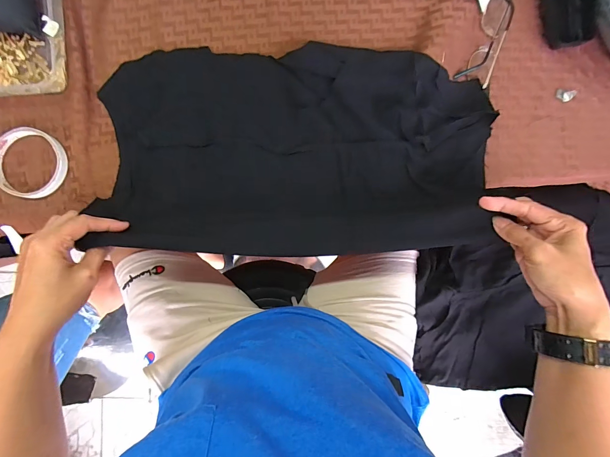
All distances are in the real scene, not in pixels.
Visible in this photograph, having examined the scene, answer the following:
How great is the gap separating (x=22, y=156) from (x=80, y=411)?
1.031m

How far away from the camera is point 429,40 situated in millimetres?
410

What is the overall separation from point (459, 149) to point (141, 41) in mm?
444

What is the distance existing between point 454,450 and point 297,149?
4.080 feet

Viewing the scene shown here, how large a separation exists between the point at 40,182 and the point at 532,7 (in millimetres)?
686

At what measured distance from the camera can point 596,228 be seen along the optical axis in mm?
539

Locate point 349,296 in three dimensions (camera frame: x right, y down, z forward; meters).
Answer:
(0.074, 0.115, 0.510)

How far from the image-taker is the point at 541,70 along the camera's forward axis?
0.444m

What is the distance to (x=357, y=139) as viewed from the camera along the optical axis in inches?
15.85

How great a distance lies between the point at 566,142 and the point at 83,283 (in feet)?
2.063

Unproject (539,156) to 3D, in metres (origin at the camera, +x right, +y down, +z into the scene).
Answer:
(0.323, -0.099, 0.440)

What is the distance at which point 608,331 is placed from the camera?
29.4 centimetres

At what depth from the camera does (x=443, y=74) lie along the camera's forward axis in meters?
0.410

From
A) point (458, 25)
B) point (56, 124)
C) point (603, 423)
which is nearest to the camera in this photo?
point (603, 423)

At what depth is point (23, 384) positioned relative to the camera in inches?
9.91

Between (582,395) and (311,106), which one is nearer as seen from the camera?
(582,395)

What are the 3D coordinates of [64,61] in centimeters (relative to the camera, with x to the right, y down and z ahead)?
(-30.2, -20.9, 36.8)

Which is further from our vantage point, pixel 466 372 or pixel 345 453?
pixel 466 372

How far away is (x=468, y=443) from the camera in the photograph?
1.054 meters

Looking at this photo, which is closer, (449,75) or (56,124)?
(56,124)

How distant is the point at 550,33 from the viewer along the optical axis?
0.441m

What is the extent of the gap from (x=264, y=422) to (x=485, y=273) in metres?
0.428

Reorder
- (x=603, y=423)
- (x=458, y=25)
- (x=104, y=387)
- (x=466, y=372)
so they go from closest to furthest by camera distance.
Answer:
(x=603, y=423)
(x=458, y=25)
(x=466, y=372)
(x=104, y=387)
